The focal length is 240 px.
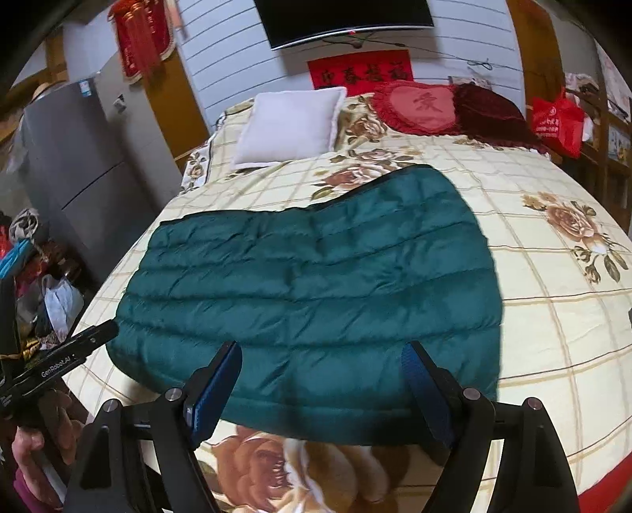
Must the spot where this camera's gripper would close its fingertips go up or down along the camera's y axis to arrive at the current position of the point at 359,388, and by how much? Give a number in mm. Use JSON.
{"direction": "down", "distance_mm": 37}

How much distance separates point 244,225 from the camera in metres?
0.302

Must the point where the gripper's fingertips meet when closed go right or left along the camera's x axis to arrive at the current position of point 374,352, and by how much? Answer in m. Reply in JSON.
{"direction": "right", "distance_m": 0.037}

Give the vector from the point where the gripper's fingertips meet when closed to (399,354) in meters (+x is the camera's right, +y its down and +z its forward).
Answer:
(0.054, 0.013, 0.022)

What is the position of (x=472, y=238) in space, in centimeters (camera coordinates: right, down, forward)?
(13.0, -3.4, 17.4)

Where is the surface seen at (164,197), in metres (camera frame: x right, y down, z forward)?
(-1.211, -0.644, 1.564)

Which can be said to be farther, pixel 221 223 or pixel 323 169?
pixel 323 169

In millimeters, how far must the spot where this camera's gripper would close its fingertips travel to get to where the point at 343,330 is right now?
50

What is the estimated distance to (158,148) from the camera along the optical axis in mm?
1250

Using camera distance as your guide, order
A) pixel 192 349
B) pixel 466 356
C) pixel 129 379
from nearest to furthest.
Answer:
pixel 466 356 < pixel 192 349 < pixel 129 379

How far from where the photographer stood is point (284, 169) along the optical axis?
73.1cm

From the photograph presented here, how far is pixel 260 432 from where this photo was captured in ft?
0.676

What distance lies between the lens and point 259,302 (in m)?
0.206

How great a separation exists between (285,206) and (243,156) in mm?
492

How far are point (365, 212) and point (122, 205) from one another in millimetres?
1549

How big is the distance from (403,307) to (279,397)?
11.4cm

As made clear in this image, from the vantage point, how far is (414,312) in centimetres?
16.2

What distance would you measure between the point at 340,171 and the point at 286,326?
0.532 metres

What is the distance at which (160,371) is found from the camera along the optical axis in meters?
0.200

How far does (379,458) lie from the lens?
165 mm

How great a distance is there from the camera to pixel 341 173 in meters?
0.591

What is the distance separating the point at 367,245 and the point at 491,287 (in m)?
0.116

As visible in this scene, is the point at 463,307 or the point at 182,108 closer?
the point at 463,307

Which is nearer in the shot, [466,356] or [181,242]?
[466,356]

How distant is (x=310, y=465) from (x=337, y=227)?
0.776ft

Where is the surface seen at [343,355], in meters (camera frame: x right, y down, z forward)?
(0.018, 0.053, 0.164)

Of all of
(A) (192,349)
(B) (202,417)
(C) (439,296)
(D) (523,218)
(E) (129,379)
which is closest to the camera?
(B) (202,417)
